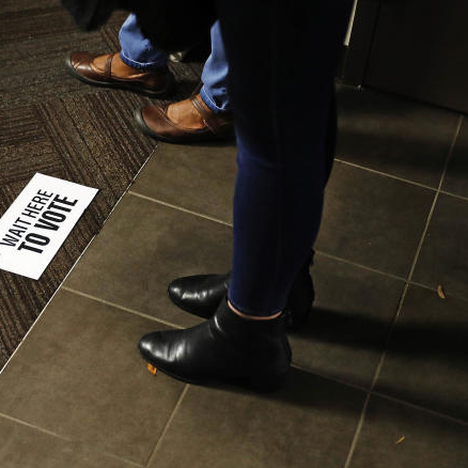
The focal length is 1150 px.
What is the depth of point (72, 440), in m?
1.818
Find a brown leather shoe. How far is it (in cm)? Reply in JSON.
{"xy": [120, 75], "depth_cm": 240.0}
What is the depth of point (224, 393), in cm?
189.6
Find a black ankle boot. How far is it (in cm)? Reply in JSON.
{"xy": [222, 351], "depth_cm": 180.4}
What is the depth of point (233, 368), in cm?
182.6
